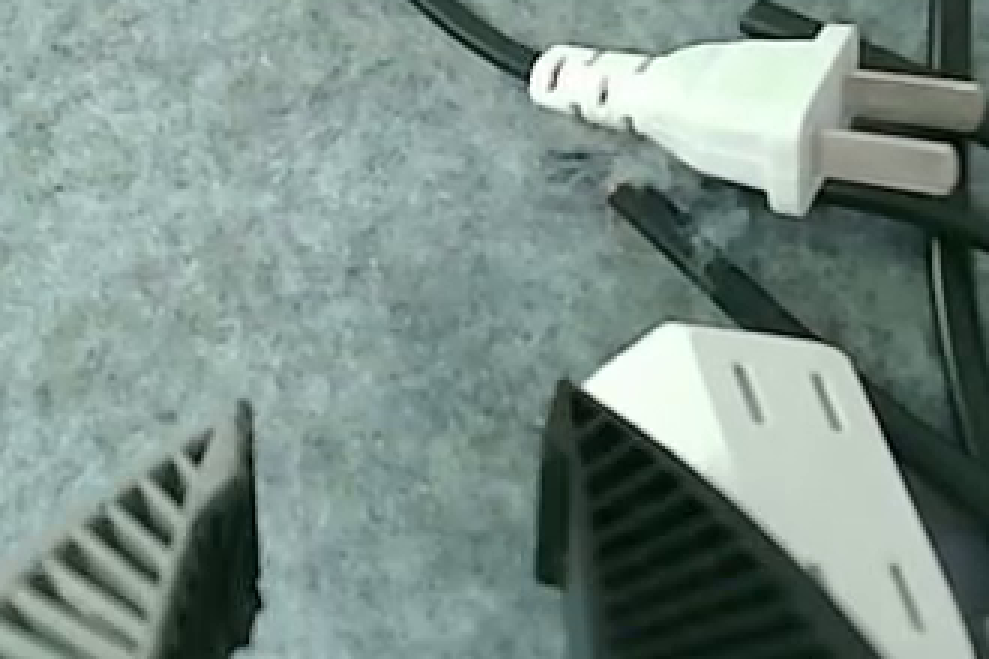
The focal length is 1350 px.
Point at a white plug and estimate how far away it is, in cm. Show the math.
Position in the image: (756, 115)
Edges: (754, 43), (765, 192)
Apparent span = sqrt((765 - 754)^2 + (192 - 43)^2) = 149 px
Actual span ≈ 1.9 cm
Depth = focal length * actual span / apparent span = 1350 * 1.9 / 149 = 17.2 cm
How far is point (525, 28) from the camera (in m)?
0.188
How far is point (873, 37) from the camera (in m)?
0.179
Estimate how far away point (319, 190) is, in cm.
18.6
